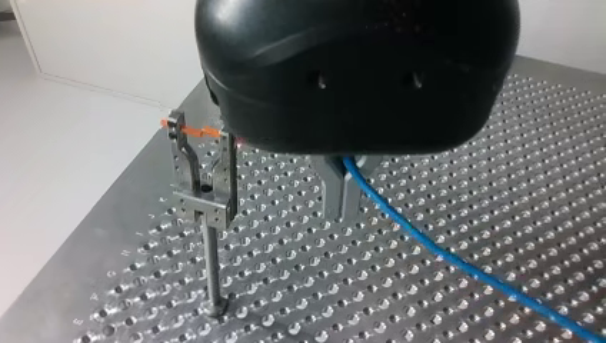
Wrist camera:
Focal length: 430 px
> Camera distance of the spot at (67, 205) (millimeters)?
1241 millimeters
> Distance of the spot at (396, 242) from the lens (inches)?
14.9 inches
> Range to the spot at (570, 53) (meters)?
0.877 meters
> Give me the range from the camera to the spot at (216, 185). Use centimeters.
22.0 centimeters
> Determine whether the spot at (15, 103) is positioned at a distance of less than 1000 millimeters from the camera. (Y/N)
N
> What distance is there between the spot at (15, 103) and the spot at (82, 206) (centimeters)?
56.4 centimeters
